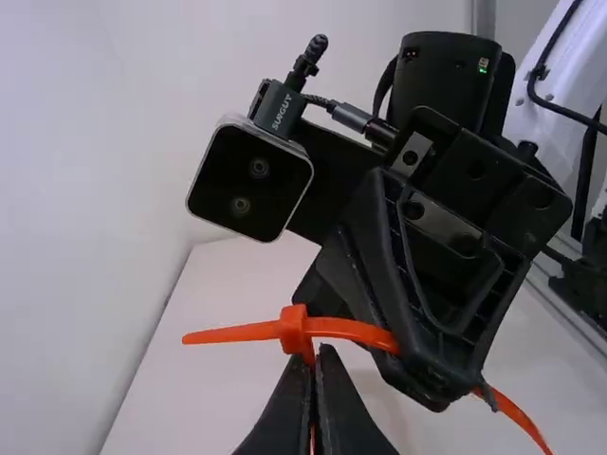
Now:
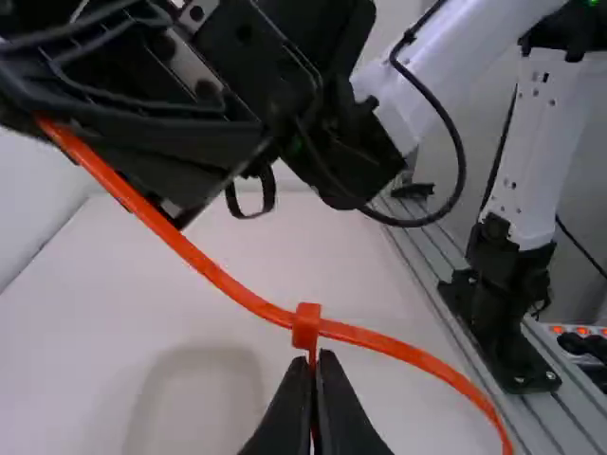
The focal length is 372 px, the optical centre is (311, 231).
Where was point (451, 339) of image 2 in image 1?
[582, 346]
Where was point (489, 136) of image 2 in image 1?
hidden
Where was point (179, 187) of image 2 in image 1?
moved
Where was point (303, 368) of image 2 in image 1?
on the gripper
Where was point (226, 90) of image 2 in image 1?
moved
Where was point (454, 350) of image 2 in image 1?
[589, 357]
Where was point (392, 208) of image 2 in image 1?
hidden
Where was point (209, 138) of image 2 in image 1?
moved
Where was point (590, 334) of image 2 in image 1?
out of view
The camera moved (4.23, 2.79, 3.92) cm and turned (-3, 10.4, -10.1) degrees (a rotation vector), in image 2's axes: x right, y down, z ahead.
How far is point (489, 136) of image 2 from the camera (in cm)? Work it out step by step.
Match in image 1: hidden, so can't triangulate
Depth by eye ≈ 93.1 cm
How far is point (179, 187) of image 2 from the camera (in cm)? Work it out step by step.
Match in image 1: it moved, so can't triangulate
Depth by eye ≈ 13.3 cm
